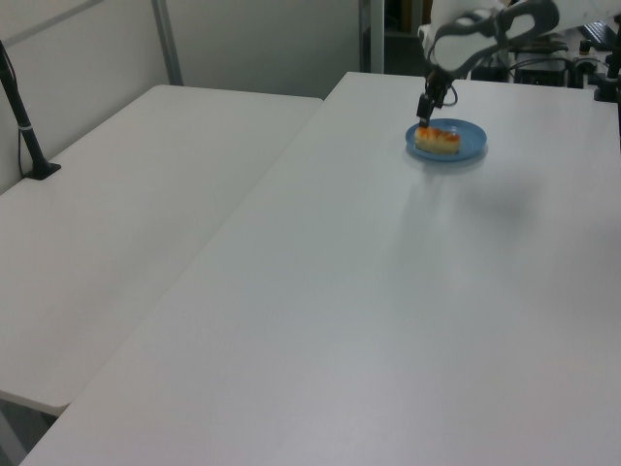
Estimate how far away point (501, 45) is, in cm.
103.7
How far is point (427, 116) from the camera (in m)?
1.345
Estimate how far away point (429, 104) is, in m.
1.316
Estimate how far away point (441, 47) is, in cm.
111.1
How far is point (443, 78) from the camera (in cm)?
129.4
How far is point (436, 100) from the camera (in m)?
1.347
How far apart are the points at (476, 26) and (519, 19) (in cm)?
8.2
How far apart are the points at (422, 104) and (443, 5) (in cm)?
22.9
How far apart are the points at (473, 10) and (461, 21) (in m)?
0.063
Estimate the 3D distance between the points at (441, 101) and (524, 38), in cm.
42.6
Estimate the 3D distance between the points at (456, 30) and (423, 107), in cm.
25.9
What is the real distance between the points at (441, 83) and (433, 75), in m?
0.029
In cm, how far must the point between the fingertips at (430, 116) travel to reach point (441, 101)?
4.6
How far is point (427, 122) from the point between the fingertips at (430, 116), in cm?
4.7
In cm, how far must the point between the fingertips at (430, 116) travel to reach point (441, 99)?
4.9
